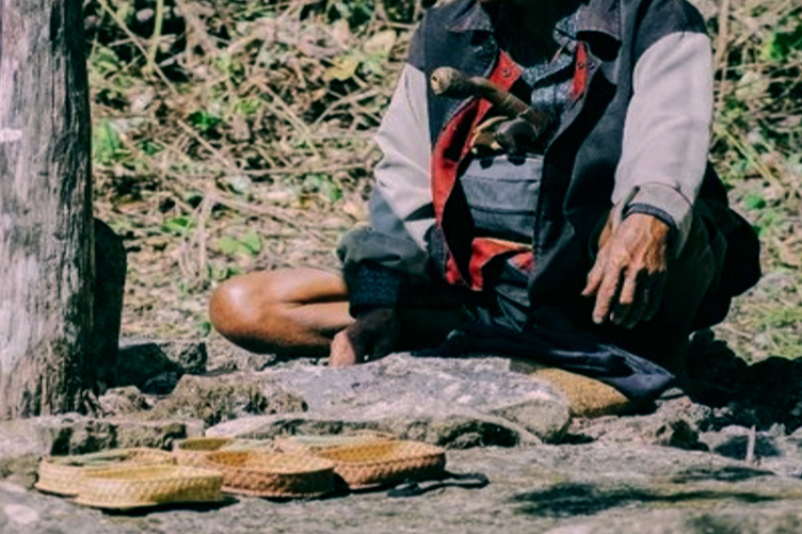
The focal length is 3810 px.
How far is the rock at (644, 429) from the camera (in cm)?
827.3
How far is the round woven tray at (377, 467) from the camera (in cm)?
700.1
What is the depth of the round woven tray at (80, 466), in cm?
690.1
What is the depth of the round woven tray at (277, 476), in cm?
685.2
